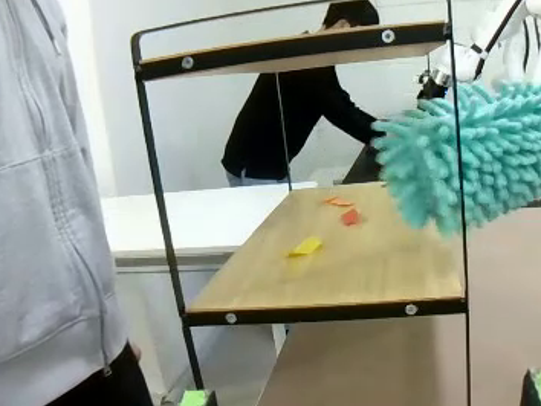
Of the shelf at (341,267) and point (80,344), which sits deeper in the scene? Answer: point (80,344)
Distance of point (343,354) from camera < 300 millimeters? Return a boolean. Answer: False
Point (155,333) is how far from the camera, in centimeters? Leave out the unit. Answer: 195.0
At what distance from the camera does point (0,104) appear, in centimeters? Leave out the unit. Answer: 51.9
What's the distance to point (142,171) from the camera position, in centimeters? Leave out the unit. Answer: 223.3
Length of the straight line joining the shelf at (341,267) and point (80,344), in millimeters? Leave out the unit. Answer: 343
